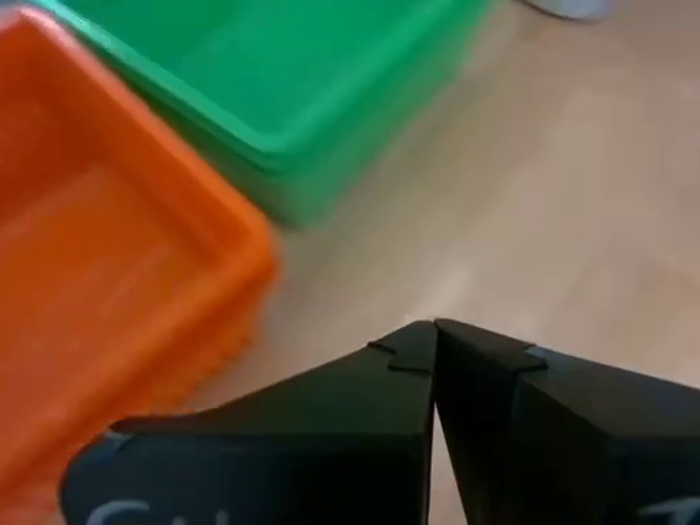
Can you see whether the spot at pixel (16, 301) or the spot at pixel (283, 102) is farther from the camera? The spot at pixel (283, 102)
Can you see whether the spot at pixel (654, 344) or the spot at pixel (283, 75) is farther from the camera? The spot at pixel (283, 75)
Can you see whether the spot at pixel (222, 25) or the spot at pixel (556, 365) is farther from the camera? The spot at pixel (222, 25)
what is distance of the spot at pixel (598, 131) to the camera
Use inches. 8.4 inches
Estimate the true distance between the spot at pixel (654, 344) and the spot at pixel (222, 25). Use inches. 9.4 inches
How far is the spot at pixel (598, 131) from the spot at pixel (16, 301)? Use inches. 9.9 inches
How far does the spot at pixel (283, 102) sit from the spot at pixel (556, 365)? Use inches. 7.3 inches
